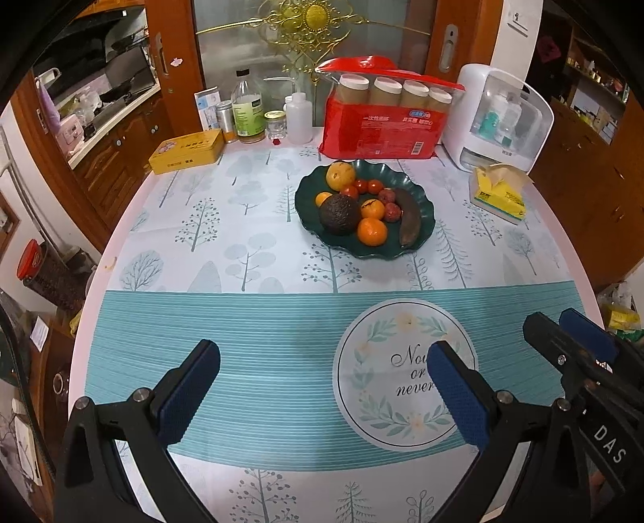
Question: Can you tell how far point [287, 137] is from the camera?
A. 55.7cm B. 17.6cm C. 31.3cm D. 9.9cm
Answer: A. 55.7cm

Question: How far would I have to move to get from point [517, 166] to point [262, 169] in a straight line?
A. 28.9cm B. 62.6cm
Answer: B. 62.6cm

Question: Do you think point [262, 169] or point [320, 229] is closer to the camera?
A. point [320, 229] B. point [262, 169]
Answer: A. point [320, 229]

